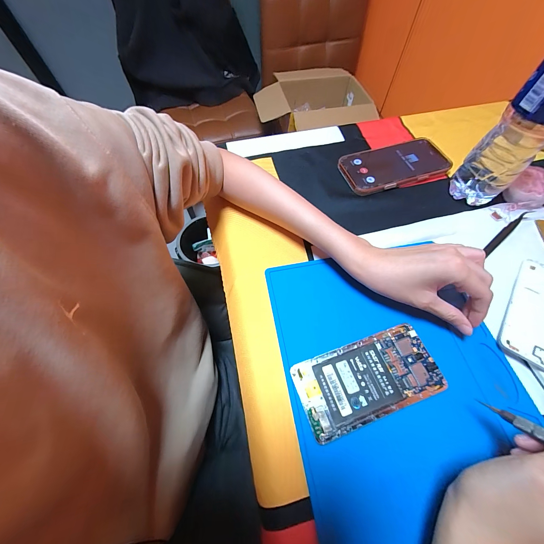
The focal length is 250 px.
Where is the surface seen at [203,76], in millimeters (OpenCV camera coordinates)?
(-296, -843, 1067)

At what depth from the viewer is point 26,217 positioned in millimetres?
172

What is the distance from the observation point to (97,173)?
0.195m

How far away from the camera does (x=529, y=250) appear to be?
322mm

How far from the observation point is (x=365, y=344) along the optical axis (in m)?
0.262

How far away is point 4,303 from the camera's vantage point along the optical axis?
15.3 cm

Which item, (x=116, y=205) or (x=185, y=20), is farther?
(x=185, y=20)

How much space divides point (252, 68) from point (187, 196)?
45.73 inches

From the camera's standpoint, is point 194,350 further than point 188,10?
No

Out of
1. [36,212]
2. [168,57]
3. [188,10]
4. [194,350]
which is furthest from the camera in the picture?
[168,57]

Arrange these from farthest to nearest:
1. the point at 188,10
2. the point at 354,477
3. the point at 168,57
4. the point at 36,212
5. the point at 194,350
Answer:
1. the point at 168,57
2. the point at 188,10
3. the point at 194,350
4. the point at 354,477
5. the point at 36,212

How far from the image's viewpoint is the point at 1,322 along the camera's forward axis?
0.161 metres

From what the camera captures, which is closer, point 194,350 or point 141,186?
point 141,186

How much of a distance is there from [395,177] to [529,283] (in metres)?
0.215

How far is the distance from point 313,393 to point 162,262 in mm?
212

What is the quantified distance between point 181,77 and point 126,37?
9.74 inches

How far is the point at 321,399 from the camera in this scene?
237mm

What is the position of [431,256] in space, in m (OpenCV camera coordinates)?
(0.155, -0.015, 0.240)

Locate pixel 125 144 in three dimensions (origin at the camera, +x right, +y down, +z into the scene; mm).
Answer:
(-128, -111, 216)

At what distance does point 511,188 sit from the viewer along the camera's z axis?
1.167 feet

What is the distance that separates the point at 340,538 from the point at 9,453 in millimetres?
243

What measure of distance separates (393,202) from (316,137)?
195 mm

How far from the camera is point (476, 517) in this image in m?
0.158
